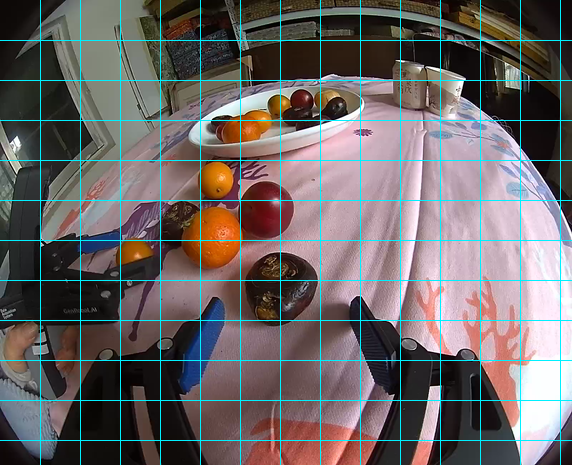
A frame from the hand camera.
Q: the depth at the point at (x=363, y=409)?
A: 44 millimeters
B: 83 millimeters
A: B
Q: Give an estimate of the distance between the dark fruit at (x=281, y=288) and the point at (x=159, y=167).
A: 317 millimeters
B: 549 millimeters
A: A
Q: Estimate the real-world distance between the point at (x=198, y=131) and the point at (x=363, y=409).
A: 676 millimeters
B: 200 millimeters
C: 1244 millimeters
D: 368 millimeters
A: D
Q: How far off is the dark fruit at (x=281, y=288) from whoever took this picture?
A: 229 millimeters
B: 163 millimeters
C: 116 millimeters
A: C
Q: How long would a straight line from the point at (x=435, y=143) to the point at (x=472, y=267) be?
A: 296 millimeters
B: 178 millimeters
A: B
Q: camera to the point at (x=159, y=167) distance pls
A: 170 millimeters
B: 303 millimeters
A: B
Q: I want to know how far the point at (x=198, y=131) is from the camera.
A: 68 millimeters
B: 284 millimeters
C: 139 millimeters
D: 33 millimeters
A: B
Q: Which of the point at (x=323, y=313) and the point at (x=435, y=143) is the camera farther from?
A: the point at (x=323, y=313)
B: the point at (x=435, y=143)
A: B
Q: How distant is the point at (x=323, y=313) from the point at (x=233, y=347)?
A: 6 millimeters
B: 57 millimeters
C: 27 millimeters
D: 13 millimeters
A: B
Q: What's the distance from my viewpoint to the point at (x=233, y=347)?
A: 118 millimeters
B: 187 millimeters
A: A
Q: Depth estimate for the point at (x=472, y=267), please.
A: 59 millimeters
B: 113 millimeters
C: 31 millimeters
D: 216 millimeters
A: B
